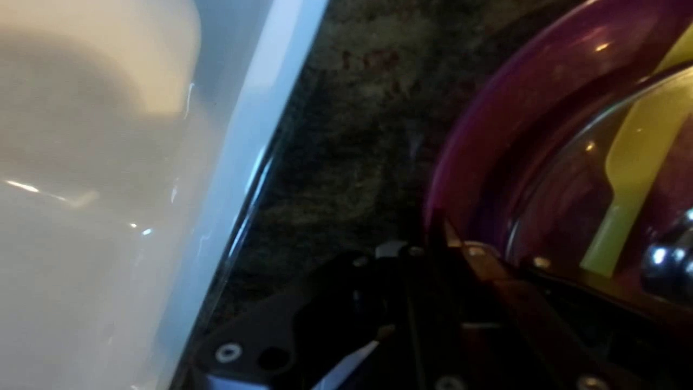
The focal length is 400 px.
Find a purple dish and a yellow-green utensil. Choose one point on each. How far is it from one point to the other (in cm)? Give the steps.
Purple dish: at (488, 130), depth ~ 15.0 cm
Yellow-green utensil: at (633, 162), depth ~ 14.0 cm
Gap across the image ~ 4.9 cm
Depth gap = 15.0 - 14.0 = 1.0 cm
Distance = sqrt(gap across the image**2 + depth gap**2) = sqrt(4.9**2 + 1.0**2) = 5.0 cm
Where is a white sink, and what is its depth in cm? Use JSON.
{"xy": [97, 244], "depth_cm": 39.7}
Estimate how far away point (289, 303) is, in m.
0.101
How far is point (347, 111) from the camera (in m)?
0.155
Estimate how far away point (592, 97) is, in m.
0.140
